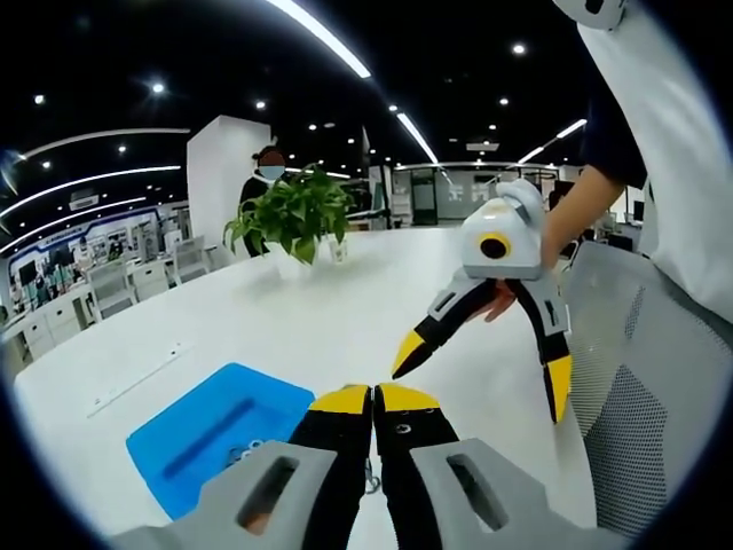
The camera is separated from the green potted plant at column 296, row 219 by 60.7 centimetres.
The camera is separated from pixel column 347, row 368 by 29.5 centimetres.
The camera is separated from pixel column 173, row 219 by 408.0 centimetres.
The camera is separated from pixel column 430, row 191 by 521.2 centimetres.
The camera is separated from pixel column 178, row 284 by 201.9 centimetres.
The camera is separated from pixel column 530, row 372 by 22.9 centimetres.
